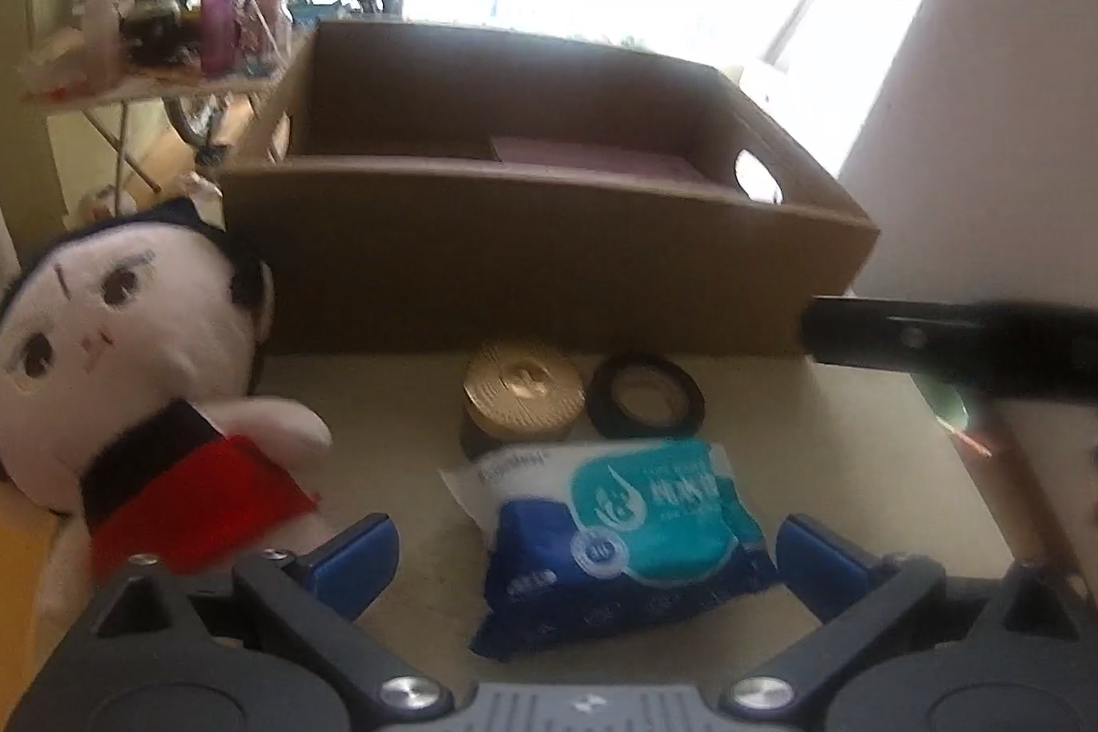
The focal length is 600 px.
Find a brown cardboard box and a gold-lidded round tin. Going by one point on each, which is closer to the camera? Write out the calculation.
Brown cardboard box: pixel (549, 258), depth ≈ 31.2 cm
Gold-lidded round tin: pixel (523, 392), depth ≈ 27.8 cm
Comparison: 27.8 < 31.2
Answer: gold-lidded round tin
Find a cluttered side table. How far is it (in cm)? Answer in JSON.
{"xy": [165, 34], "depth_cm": 71.8}
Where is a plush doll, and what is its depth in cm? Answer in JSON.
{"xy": [142, 394], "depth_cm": 16.6}
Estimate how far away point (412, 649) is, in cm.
22.1
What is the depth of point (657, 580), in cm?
20.8
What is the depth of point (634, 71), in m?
0.52
